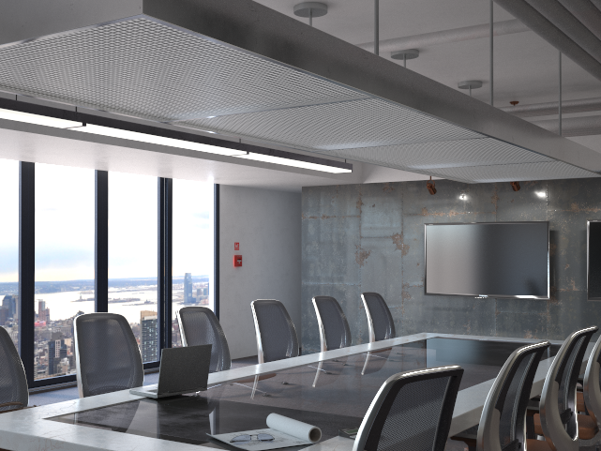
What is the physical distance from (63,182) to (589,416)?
6355 mm

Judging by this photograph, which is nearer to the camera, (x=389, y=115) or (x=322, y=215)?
(x=389, y=115)

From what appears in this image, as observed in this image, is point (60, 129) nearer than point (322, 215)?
Yes

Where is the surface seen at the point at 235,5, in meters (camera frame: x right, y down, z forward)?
(-0.23, -0.79, 2.99)

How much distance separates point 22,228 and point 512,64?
5386 mm

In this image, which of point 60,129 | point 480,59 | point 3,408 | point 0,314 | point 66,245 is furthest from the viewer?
point 66,245

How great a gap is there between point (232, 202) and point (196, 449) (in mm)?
8981

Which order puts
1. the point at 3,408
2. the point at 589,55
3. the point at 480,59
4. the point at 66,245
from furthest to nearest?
1. the point at 66,245
2. the point at 480,59
3. the point at 589,55
4. the point at 3,408

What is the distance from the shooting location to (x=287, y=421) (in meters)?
3.66

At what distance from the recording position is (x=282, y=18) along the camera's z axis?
326 centimetres

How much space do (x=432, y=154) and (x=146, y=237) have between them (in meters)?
5.31

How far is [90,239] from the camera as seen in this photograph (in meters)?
9.90

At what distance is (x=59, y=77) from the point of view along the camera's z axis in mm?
3561

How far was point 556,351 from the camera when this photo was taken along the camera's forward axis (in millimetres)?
7003

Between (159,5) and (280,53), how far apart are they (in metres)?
0.71

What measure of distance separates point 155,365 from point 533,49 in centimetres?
619

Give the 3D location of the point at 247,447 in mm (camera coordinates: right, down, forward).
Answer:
(-217, 918, 3411)

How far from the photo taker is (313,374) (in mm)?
5536

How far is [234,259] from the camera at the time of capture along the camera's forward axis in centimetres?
1223

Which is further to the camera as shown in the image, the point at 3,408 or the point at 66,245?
the point at 66,245

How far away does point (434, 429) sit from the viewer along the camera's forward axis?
10.3 feet

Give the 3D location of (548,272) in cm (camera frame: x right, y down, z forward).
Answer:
(300, 57, 1022)

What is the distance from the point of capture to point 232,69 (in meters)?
3.45
